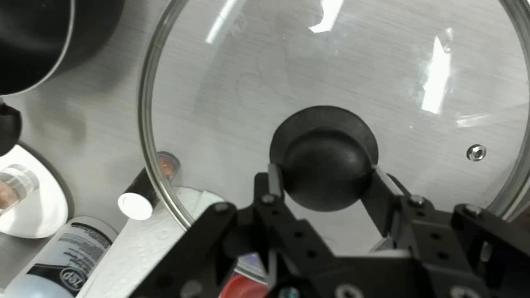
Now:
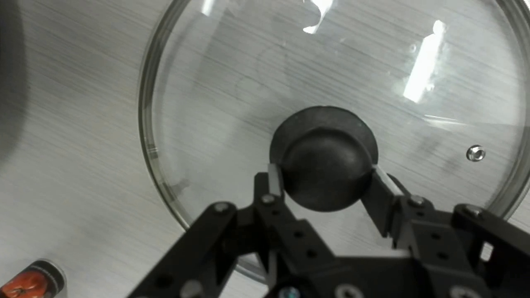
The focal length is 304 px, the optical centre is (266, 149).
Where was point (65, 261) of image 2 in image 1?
[178, 149]
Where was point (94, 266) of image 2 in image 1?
[201, 149]
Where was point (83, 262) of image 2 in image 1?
[192, 147]
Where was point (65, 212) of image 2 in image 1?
[177, 109]
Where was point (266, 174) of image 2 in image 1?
on the gripper
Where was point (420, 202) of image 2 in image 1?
on the gripper
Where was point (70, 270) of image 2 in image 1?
[182, 156]
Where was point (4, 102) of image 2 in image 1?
[126, 25]
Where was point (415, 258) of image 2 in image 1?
on the gripper
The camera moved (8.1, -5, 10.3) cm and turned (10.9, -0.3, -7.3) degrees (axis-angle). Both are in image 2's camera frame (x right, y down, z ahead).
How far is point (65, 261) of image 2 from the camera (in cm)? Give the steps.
In image 1: (178, 149)
Lens distortion: small
Corrected for the turn = (178, 149) rotated by (-10.9, 0.3, 7.3) degrees = (175, 196)
Shift in x = 175 − 65 = 110 px
Pixels from centre = 175 − 266 = -91 px
Depth = (focal length × move right − pixels from centre × move ahead) / shift = (304 × 8.1 − (-91) × 10.3) / 110 = (2462.4 − (-937.3)) / 110 = 3399.7 / 110 = 30.9 cm
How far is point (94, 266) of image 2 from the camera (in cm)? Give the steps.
In image 1: (201, 149)
Lens distortion: small
Corrected for the turn = (201, 149) rotated by (-10.9, 0.3, 7.3) degrees = (198, 199)
Shift in x = 198 − 94 = 104 px
Pixels from centre = 198 − 266 = -68 px
Depth = (focal length × move right − pixels from centre × move ahead) / shift = (304 × 8.1 − (-68) × 10.3) / 104 = (2462.4 − (-700.4)) / 104 = 3162.8 / 104 = 30.4 cm
